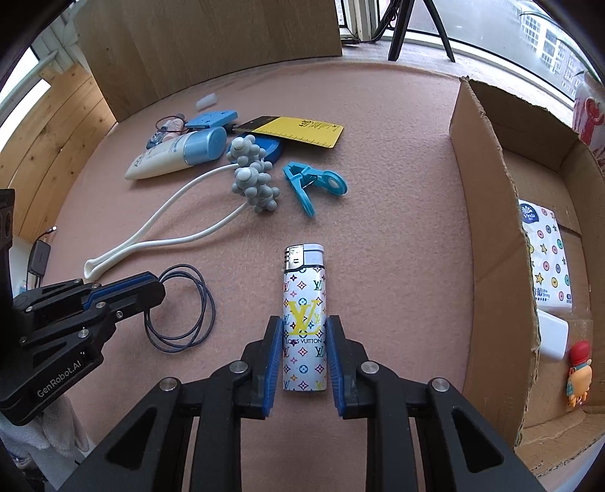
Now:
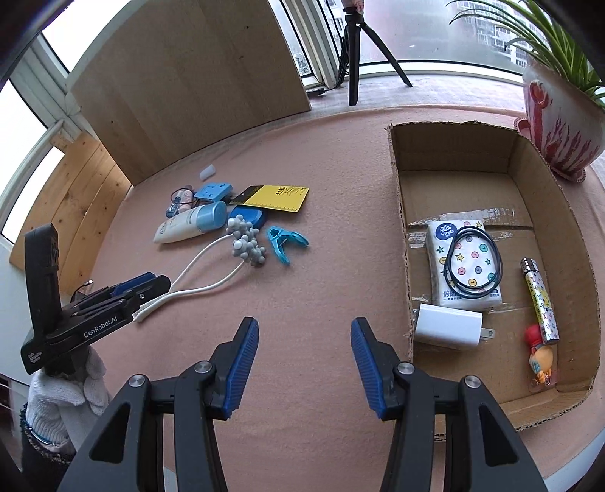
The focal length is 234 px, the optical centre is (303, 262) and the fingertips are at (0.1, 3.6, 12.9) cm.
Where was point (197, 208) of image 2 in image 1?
[187, 134]
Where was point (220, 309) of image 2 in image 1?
[204, 271]
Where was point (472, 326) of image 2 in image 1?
[560, 335]
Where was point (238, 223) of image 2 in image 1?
[248, 145]
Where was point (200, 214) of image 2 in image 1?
[189, 141]
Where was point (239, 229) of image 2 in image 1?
[248, 155]
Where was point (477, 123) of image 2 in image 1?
[547, 111]
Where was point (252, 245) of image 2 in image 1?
[265, 178]
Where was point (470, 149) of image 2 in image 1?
[534, 135]
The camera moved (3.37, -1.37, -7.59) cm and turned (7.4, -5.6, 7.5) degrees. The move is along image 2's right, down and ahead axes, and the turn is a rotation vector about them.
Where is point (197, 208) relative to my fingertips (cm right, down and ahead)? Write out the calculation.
Match in image 1: (187, 134)
Lens distortion: too large to triangulate
Depth ≈ 28.8 cm
Right of the camera ≈ -14.3 cm
Down from the camera ≈ -7.4 cm
From the fingertips = (right, down, depth) − fingertips = (-14.3, -7.4, 28.8) − (0.1, 3.6, 12.9) = (-14.4, -11.0, 15.9) cm
Between the fingers? no
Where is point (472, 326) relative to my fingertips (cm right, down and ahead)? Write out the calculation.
Match in image 1: (560, 335)
Lens distortion: too large to triangulate
Depth ≈ 11.5 cm
Right of the camera ≈ 10.6 cm
Down from the camera ≈ 4.0 cm
From the fingertips = (right, down, depth) − fingertips = (10.6, 4.0, 11.5) − (0.1, 3.6, 12.9) = (10.5, 0.4, -1.4) cm
Between the fingers? no
